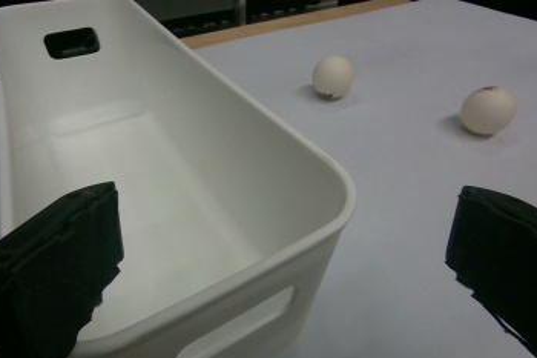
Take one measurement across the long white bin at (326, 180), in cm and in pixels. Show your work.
Real span ≈ 10.7 cm
Opposite edges: (1, 196), (342, 169)
Span in the image = √((342 - 1)² + (196 - 169)²) = 342 px
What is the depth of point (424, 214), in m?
0.227
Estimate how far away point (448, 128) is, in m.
0.304
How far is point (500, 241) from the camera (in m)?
0.070
